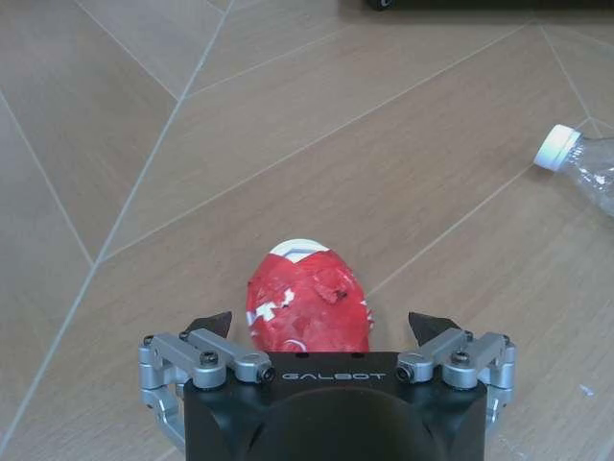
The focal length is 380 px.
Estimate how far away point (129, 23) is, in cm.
49.5
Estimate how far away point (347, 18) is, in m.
0.483
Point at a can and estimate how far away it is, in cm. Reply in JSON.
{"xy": [307, 303], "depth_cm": 20.7}
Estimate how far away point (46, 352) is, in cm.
23.3
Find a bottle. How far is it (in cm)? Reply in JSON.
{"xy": [580, 168], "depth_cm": 27.6}
